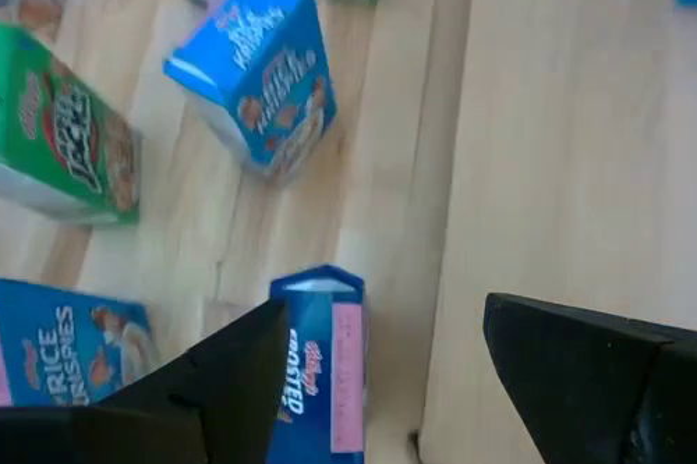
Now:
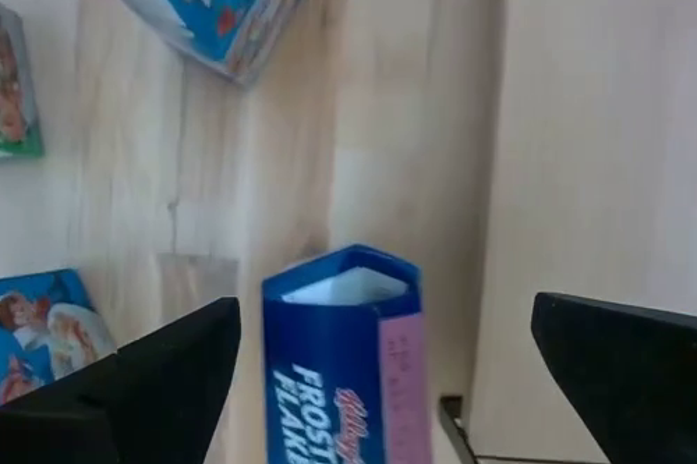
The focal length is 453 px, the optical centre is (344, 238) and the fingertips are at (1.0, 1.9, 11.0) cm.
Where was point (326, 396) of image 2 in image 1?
[299, 345]
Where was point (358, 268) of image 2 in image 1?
[328, 283]
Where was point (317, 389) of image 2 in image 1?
[295, 341]
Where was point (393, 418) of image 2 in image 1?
[338, 365]
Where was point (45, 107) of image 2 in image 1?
[145, 193]
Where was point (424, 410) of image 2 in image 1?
[359, 366]
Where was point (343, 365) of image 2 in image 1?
[311, 329]
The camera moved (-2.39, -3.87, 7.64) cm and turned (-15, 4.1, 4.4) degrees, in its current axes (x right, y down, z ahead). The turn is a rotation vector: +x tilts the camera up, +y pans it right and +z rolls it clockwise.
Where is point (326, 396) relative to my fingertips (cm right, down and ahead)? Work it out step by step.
Match in image 1: (299, 345)
Lens distortion: small
With the camera's turn undone = (299, 345) rotated by (15, -4.1, -4.4) degrees = (271, 229)
Parallax in y = 229 - 396 = -167 px
Pixels from centre = 229 - 238 = -9 px
Depth = (focal length * move down - pixels from centre * move ahead) / parallax = (453 * (-3.87) - (-9) * 7.64) / (-167) = (-1753.11 - (-68.76)) / (-167) = -1684.35 / (-167) = 10.1 cm
Right of the camera = (x - centre x) * depth / focal length = (326 - 344) * 10.1 / 453 = -0.4 cm
Down from the camera = (y - centre y) * depth / focal length = (396 - 238) * 10.1 / 453 = 3.5 cm
From the fingertips = (right, down, depth) - fingertips = (-0.4, 3.5, 10.1) - (1.0, 1.9, 11.0) = (-1.4, 1.6, -0.9) cm
Between the fingers? maybe
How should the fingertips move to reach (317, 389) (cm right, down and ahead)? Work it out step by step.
Match in image 1: (295, 341)
Lens distortion: small
With the camera's turn undone = (295, 341) rotated by (15, -4.1, -4.4) degrees = (267, 226)
Parallax in y = 226 - 389 = -163 px
Pixels from centre = 226 - 238 = -12 px
Depth = (focal length * move down - pixels from centre * move ahead) / parallax = (453 * (-3.87) - (-12) * 7.64) / (-163) = (-1753.11 - (-91.68)) / (-163) = -1661.43 / (-163) = 10.2 cm
Right of the camera = (x - centre x) * depth / focal length = (317 - 344) * 10.2 / 453 = -0.6 cm
Down from the camera = (y - centre y) * depth / focal length = (389 - 238) * 10.2 / 453 = 3.4 cm
From the fingertips = (right, down, depth) - fingertips = (-0.6, 3.4, 10.2) - (1.0, 1.9, 11.0) = (-1.6, 1.5, -0.8) cm
Between the fingers? maybe
